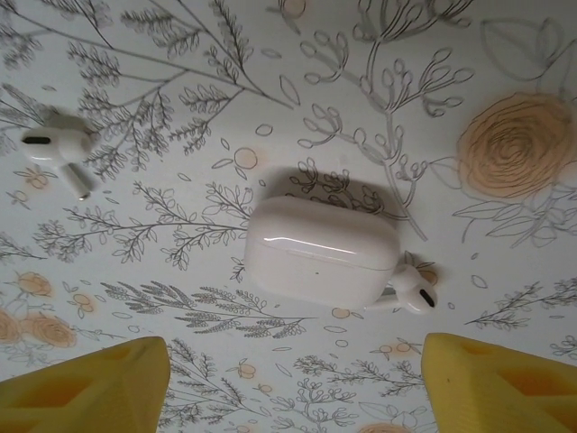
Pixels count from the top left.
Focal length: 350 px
right of the claw: the earbud? (yes/no)
Answer: no
fingertips to the case under 4 in? (yes/no)
Answer: yes
In this camera frame, is the earbud above or below where the gripper is pointing, i.e. should it move up or down?
Answer: up
How far is the earbud from me, looking through this camera in inches? No need to be exact. Just the number.
Answer: 5
